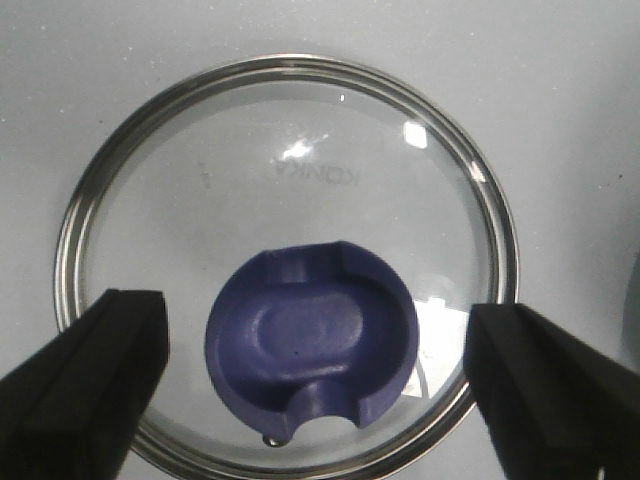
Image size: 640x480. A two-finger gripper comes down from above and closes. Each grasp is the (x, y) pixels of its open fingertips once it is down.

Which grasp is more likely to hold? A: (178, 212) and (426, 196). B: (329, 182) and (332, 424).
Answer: B

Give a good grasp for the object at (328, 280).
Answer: [[185, 348], [422, 276]]

